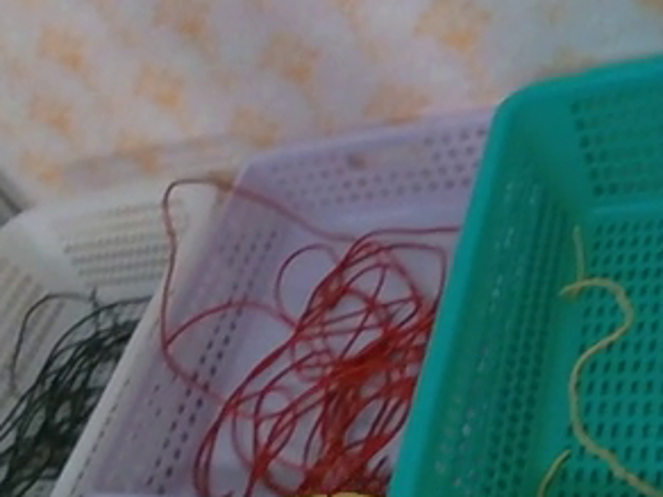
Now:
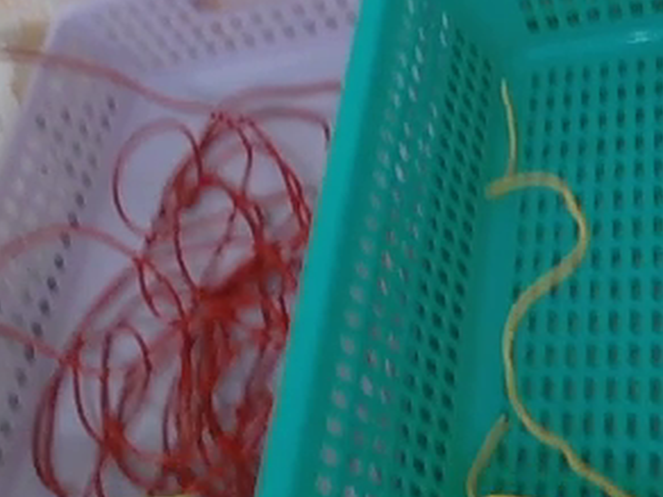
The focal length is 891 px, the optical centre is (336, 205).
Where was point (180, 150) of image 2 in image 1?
[327, 266]
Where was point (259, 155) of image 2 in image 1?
[390, 272]
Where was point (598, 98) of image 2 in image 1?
[644, 242]
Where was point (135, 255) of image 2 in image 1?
[287, 338]
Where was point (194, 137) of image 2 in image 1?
[338, 258]
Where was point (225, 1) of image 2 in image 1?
[372, 162]
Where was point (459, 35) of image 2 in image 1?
[546, 191]
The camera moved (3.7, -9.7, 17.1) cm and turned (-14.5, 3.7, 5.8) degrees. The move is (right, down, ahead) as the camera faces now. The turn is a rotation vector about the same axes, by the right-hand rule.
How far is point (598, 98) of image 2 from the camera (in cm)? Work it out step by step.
Match in image 1: (644, 242)
Lens distortion: small
Without the rotation = (644, 242) rotated by (14.5, -3.7, -5.8) degrees = (578, -14)
Shift in y = -14 - 98 = -112 px
Pixels from centre = -14 - 205 = -219 px
Depth = (focal length · move down - pixels from centre · move ahead) / shift = (891 · (-9.7) - (-219) · 17.1) / (-112) = (-8642.7 - (-3744.9)) / (-112) = -4897.8 / (-112) = 43.7 cm
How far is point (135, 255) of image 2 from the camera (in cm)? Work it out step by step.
Match in image 1: (287, 338)
Lens distortion: small
Without the rotation = (287, 338) rotated by (14.5, -3.7, -5.8) degrees = (232, 119)
Shift in y = 119 - 255 = -136 px
Pixels from centre = 119 - 205 = -86 px
Depth = (focal length · move down - pixels from centre · move ahead) / shift = (891 · (-9.7) - (-86) · 17.1) / (-136) = (-8642.7 - (-1470.6)) / (-136) = -7172.1 / (-136) = 52.7 cm
